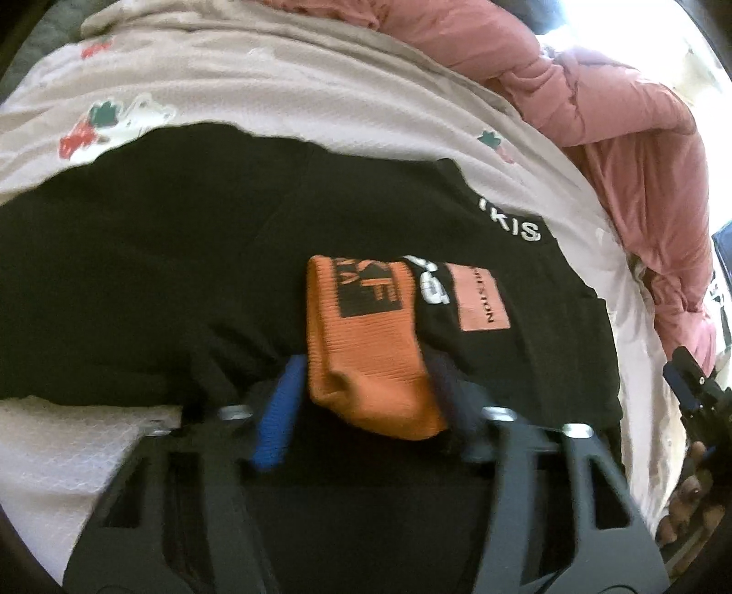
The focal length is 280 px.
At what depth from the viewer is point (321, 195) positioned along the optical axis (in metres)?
0.15

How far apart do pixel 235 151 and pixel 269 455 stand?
149 mm

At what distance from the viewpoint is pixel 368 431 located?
0.11 m

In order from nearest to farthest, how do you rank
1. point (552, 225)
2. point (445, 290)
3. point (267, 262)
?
point (267, 262), point (445, 290), point (552, 225)

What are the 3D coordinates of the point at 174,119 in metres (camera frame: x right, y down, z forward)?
(-0.138, -0.124, 0.140)

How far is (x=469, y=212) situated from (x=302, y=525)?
224 mm

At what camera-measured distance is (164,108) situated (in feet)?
0.45

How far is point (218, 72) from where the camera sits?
0.559 ft

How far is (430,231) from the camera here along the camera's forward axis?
17.5cm

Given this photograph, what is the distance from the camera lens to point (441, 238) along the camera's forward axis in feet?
0.58

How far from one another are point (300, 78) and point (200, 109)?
11.0 cm

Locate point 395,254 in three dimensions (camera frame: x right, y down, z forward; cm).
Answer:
(1.6, -2.0, 15.4)

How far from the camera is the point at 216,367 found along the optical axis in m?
0.09

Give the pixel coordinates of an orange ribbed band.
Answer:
(366, 347)

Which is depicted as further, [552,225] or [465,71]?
[465,71]

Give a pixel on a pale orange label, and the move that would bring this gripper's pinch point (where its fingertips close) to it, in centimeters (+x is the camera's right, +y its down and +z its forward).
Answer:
(481,297), offset (7.2, -3.1, 3.7)

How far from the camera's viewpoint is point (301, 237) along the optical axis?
0.13m

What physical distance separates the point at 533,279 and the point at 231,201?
0.23 metres

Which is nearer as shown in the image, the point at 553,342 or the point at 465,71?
the point at 553,342
